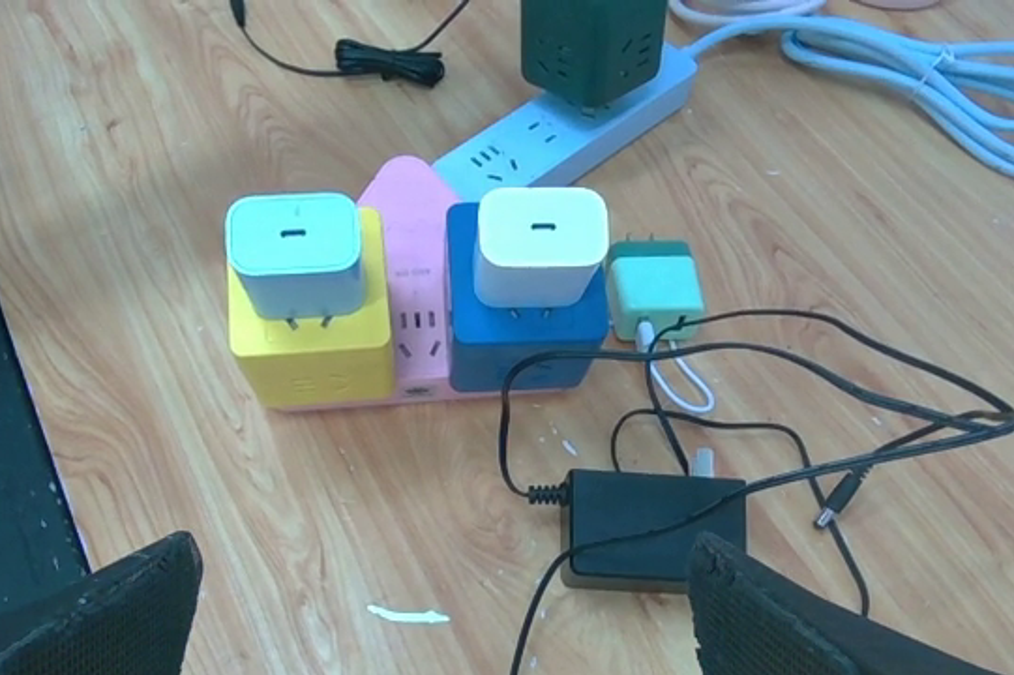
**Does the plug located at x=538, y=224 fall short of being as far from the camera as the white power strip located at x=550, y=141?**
Yes

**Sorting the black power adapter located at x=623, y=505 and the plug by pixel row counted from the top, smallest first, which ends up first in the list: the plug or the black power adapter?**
The plug

